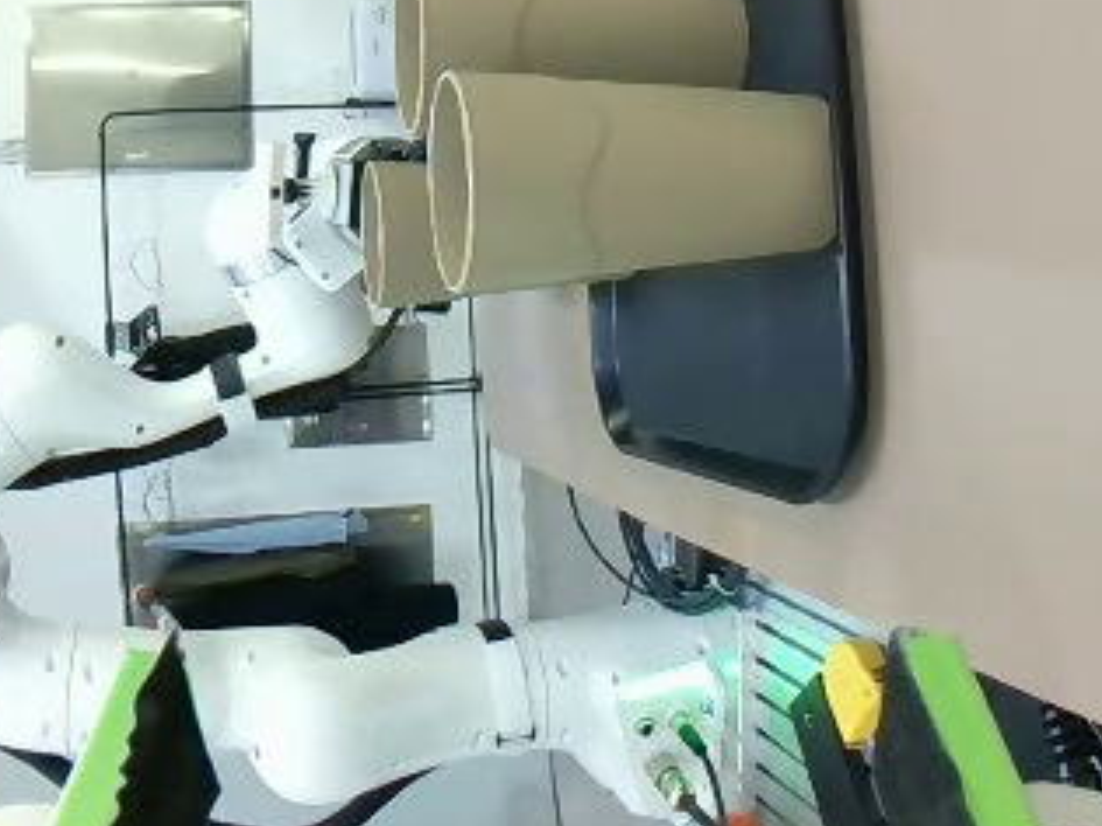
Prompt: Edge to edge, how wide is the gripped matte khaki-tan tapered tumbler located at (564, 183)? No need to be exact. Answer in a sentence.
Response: To grasp the gripped matte khaki-tan tapered tumbler located at (564, 183), the gripper must open about 7 cm.

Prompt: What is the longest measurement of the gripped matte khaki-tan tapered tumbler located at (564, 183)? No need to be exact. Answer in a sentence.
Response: Tip to tip, the gripped matte khaki-tan tapered tumbler located at (564, 183) measures about 17 cm.

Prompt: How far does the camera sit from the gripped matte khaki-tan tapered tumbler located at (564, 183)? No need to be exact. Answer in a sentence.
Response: Seen from the camera, the gripped matte khaki-tan tapered tumbler located at (564, 183) lies at a depth of 46 cm.

